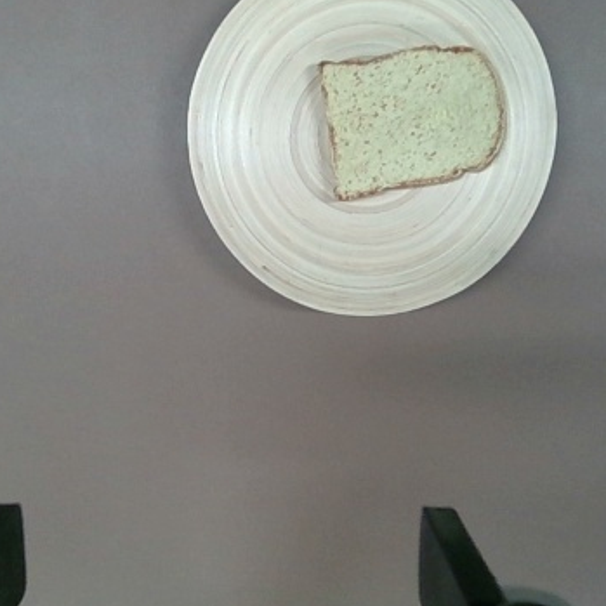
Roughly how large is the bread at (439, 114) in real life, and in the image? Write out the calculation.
Physical size ~ 14.2 cm
Edge pixels: (328, 132), (503, 105)
Size in the image = sqrt((503 - 328)**2 + (132 - 105)**2) = 177 px
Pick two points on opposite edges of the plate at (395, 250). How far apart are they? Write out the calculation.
Physical size ~ 29.5 cm
Edge pixels: (190, 142), (554, 114)
Size in the image = sqrt((554 - 190)**2 + (142 - 114)**2) = 365 px
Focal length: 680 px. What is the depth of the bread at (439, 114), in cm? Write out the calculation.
Distance = focal length * physical size / size in the image = 680 * 14.2 / 177 = 54.6 cm
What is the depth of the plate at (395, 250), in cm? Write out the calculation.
Distance = focal length * physical size / size in the image = 680 * 29.5 / 365 = 55.0 cm
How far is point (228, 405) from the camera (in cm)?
63.9
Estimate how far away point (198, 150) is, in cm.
56.3
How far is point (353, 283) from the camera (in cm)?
57.9
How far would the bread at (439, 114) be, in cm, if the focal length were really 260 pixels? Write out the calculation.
Distance = focal length * physical size / size in the image = 260 * 14.2 / 177 = 20.9 cm
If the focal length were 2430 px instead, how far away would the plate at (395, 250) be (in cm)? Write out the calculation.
Distance = focal length * physical size / size in the image = 2430 * 29.5 / 365 = 196.4 cm
